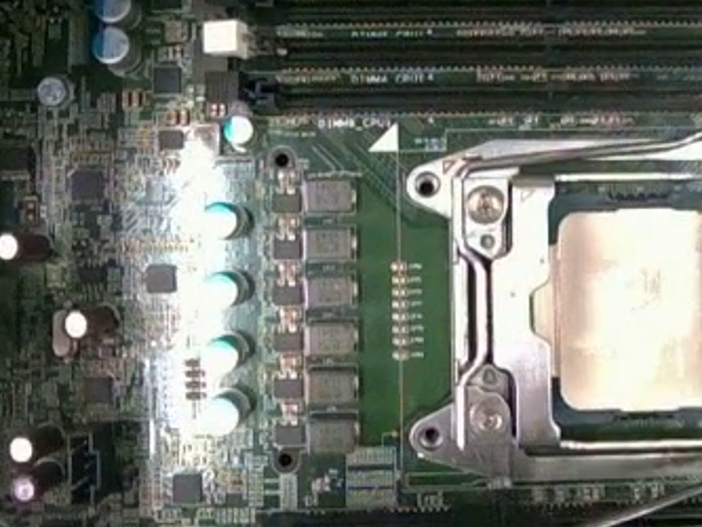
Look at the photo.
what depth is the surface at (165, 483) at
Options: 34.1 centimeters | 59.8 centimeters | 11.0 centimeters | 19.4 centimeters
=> 19.4 centimeters
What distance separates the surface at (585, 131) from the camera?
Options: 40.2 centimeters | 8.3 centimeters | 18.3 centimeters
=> 18.3 centimeters
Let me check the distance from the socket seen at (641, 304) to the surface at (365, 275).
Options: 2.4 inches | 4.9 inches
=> 2.4 inches
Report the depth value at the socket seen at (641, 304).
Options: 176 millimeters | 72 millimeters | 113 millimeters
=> 176 millimeters
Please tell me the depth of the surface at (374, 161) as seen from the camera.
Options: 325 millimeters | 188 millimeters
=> 188 millimeters
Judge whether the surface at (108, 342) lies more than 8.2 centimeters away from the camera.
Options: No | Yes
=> Yes
